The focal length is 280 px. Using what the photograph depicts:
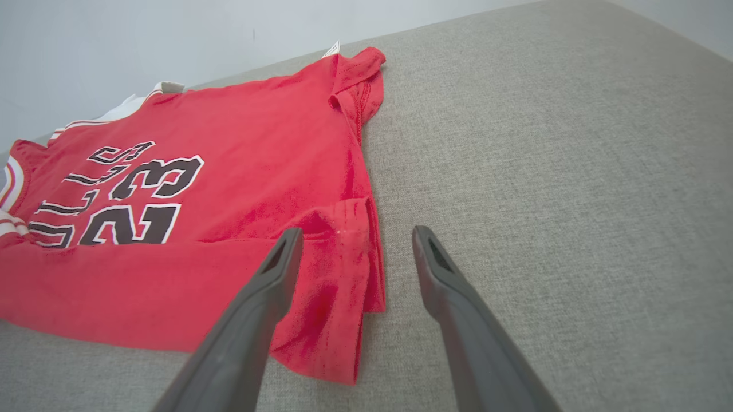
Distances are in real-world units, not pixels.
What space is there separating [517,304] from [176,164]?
25.7 cm

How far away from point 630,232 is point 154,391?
0.806 ft

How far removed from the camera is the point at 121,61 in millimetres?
518

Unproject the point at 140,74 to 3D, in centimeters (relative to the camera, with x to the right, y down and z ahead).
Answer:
(-45.5, -30.8, 53.8)

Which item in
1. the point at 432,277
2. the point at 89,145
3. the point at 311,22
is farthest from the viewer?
the point at 311,22

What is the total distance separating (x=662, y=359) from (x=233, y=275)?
195 mm

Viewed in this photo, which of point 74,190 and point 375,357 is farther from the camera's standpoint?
point 74,190

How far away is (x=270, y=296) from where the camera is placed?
8.0cm

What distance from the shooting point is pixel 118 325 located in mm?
154

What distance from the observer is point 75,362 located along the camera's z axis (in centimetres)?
15.1

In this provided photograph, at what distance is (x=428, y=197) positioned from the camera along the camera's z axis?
0.530 feet

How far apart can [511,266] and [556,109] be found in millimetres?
126

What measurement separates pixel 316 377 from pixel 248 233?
0.293ft

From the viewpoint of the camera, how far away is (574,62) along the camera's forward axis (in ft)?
0.71

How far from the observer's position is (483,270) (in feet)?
0.44

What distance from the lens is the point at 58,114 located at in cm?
59.1

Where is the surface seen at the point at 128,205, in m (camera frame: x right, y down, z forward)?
(-0.175, -0.016, 0.200)

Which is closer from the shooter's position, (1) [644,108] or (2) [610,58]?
(1) [644,108]

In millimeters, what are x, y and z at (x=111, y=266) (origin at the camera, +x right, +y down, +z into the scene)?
(-159, 24, 168)

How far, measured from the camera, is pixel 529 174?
0.16 metres

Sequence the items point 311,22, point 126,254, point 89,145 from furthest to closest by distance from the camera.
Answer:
1. point 311,22
2. point 89,145
3. point 126,254

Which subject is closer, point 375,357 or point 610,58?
point 375,357

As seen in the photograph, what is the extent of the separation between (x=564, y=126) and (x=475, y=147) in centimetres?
5.9
